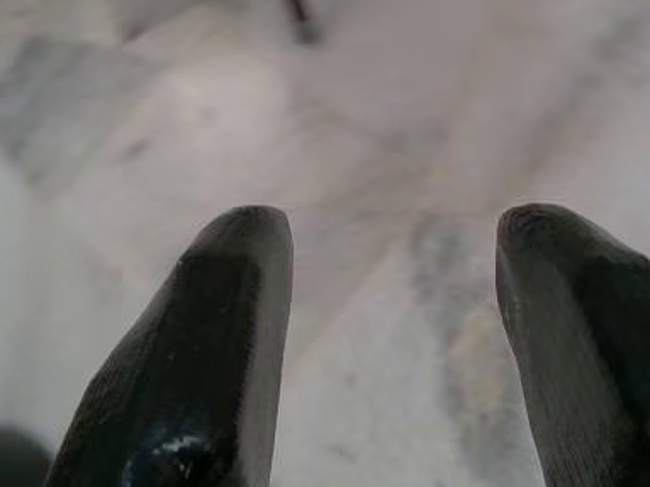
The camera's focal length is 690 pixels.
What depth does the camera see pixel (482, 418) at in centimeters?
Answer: 70
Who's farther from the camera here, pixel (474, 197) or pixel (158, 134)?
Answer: pixel (158, 134)
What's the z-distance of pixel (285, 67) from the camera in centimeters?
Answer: 86
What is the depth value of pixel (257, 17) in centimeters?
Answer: 88
